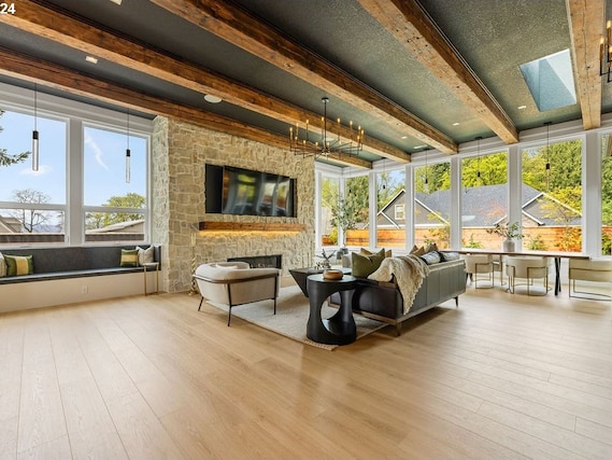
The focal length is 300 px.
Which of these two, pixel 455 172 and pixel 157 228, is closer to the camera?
pixel 157 228

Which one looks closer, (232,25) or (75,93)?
(232,25)

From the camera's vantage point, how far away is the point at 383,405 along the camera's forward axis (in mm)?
2087

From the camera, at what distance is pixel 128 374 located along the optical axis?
2560mm

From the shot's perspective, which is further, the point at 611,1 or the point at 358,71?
the point at 358,71

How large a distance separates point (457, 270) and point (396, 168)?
17.1 ft

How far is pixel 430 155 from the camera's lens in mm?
8491

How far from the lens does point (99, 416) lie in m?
1.99

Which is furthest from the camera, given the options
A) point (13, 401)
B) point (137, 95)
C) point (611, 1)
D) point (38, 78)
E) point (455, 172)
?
point (455, 172)

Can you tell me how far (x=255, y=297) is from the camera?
165 inches

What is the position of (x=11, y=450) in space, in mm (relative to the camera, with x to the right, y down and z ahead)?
(-1617, 1211, 1686)

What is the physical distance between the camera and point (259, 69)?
4.28 m

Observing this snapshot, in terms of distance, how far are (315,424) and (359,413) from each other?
0.32 meters

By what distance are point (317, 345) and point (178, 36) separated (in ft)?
12.5

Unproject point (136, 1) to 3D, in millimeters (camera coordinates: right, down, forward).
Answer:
(-1655, -2226, 2978)

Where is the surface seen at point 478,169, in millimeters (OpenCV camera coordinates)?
(4399, -1538, 7663)

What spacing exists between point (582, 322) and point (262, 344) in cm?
412

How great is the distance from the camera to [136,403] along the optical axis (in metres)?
2.13

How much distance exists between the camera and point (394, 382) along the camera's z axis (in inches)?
94.3

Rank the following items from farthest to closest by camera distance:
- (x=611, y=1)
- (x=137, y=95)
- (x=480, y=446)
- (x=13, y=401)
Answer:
1. (x=137, y=95)
2. (x=611, y=1)
3. (x=13, y=401)
4. (x=480, y=446)

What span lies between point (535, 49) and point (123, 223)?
7.15 metres

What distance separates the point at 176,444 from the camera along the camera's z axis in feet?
5.66

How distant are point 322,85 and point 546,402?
400 centimetres
